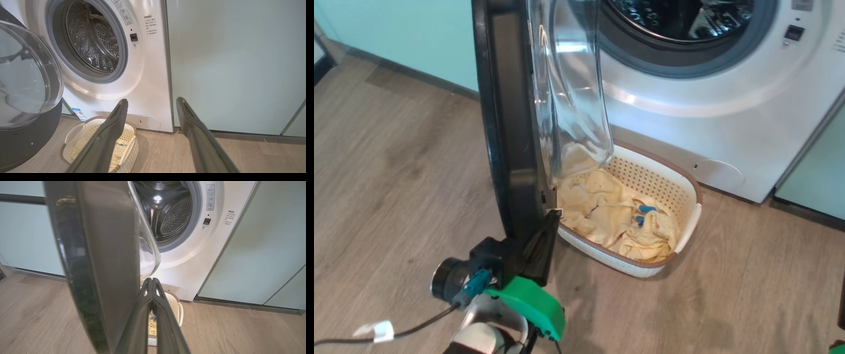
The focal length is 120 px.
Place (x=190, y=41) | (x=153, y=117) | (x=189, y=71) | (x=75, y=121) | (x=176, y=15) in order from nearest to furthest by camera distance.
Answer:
1. (x=176, y=15)
2. (x=190, y=41)
3. (x=189, y=71)
4. (x=153, y=117)
5. (x=75, y=121)

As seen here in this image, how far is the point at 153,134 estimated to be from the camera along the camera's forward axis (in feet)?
2.061

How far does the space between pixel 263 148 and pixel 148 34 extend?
2.158ft

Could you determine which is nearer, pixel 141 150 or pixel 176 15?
pixel 176 15

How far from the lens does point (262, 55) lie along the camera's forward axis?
0.989 feet

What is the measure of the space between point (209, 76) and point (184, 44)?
0.126 m

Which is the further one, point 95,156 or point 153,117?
point 153,117

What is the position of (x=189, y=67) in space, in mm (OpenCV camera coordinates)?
(113, -59, 366)

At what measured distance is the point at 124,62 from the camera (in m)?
0.428

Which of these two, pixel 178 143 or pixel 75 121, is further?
pixel 75 121

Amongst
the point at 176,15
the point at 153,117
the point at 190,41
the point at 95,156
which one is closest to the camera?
the point at 95,156

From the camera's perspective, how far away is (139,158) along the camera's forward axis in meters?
0.533

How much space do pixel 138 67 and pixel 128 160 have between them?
0.328m

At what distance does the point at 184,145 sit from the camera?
553mm

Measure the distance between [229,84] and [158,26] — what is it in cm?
27.6

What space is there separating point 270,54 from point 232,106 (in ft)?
0.639

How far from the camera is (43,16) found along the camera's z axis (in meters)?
0.392

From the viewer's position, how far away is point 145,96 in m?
0.484

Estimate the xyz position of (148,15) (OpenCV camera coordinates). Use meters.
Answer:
(-0.012, -0.185, 0.306)

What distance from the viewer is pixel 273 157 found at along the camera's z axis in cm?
45.4

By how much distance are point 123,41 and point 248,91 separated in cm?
42.5

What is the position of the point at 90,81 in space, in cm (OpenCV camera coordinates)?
(-28.3, -2.2, 53.8)

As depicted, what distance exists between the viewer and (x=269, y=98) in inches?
14.40
